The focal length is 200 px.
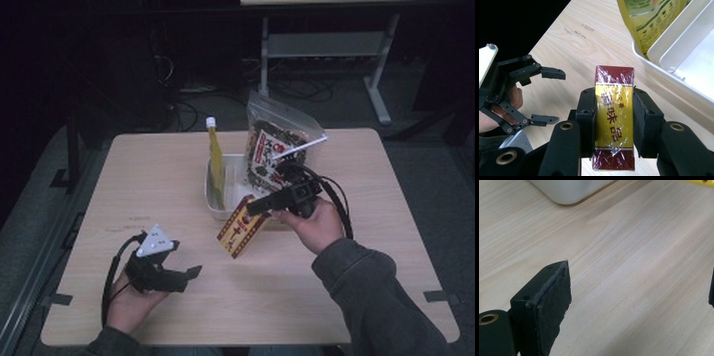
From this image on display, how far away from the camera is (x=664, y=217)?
20.8 cm

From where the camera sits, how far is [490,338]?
60 mm

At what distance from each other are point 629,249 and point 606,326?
77 mm

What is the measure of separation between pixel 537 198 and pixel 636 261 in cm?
14.0

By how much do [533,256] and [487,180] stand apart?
5.50 inches

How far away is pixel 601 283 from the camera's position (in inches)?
6.95

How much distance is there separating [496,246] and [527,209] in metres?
0.054

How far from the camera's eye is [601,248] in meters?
0.195

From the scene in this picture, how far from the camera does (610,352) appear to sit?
149mm

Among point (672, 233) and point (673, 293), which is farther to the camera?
point (672, 233)

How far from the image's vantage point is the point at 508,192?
248 millimetres

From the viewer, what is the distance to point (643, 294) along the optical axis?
0.168 metres

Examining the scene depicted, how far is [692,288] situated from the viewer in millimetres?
166

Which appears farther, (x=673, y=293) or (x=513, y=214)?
(x=513, y=214)

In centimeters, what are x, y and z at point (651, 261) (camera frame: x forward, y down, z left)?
(18.3, -0.6, -5.3)

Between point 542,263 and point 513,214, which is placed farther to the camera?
point 513,214

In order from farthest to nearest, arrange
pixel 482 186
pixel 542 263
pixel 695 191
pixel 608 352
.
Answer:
pixel 482 186 → pixel 695 191 → pixel 542 263 → pixel 608 352

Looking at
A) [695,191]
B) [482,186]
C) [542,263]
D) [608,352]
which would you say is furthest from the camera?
[482,186]

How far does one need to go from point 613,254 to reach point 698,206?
118mm

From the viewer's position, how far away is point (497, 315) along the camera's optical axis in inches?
2.74

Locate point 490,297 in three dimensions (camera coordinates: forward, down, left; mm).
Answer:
(180, 25, 88)

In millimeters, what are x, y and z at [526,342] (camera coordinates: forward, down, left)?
(70, 25, 23)

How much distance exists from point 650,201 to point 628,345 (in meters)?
0.159
